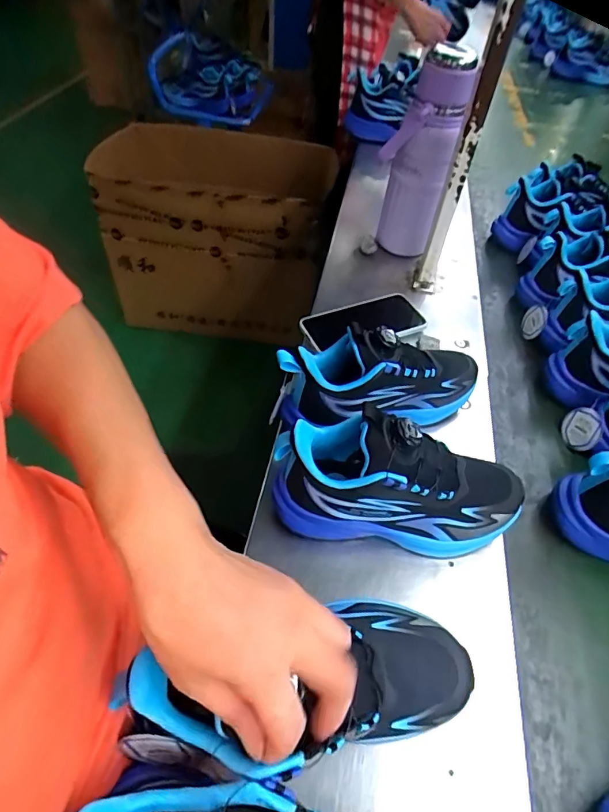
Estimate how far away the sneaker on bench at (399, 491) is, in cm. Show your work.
Edges: (273, 459), (524, 499)
Actual size ≈ 22.3 cm
Size in pixels = sqrt((524 - 273)^2 + (499 - 459)^2) = 254 px
Focal length ≈ 450 px
Depth = focal length * actual size / size in pixels = 450 * 22.3 / 254 = 39.5 cm
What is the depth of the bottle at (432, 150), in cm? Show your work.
Edges: (449, 45), (386, 252)
Actual size ≈ 29.6 cm
Size in pixels = sqrt((449 - 386)^2 + (252 - 45)^2) = 216 px
Depth = focal length * actual size / size in pixels = 450 * 29.6 / 216 = 61.7 cm
